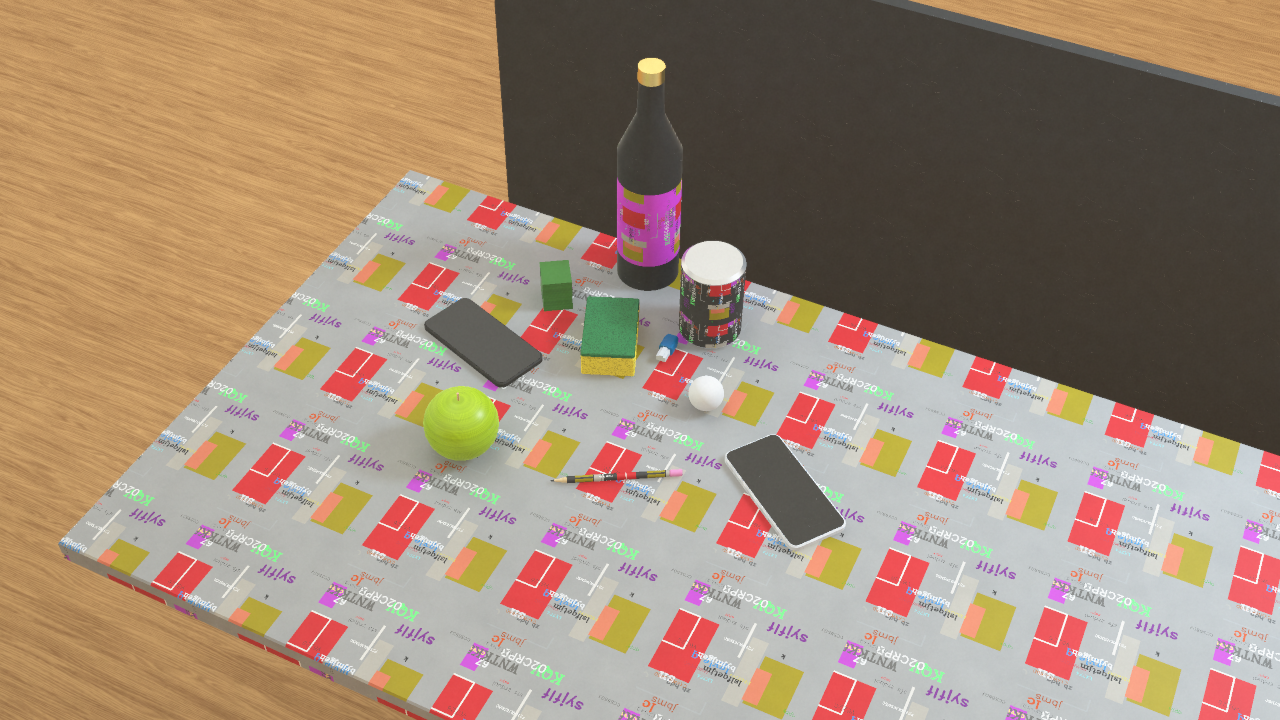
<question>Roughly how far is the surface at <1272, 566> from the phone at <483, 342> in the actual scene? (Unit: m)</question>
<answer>0.89</answer>
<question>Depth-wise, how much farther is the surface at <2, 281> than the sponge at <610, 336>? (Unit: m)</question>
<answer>1.23</answer>
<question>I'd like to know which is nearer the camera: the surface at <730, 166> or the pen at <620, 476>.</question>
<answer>pen at <620, 476></answer>
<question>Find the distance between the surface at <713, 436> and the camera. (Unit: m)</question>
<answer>1.63</answer>
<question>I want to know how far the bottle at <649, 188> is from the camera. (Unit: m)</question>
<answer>1.67</answer>
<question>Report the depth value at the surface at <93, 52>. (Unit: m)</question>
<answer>3.45</answer>
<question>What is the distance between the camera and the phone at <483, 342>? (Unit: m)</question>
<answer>1.71</answer>
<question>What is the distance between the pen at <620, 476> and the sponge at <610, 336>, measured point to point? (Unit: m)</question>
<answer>0.19</answer>
